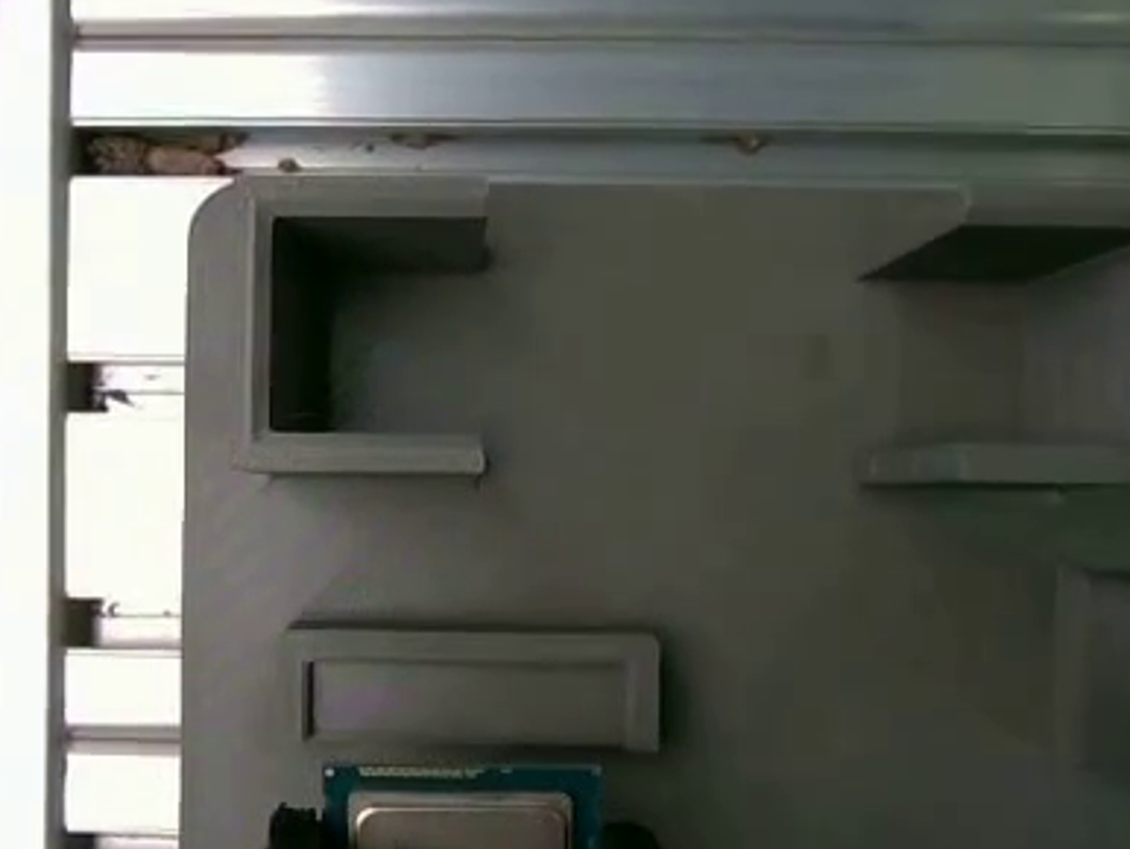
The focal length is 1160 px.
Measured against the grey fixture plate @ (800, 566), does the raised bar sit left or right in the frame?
left
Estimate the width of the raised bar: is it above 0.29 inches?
yep
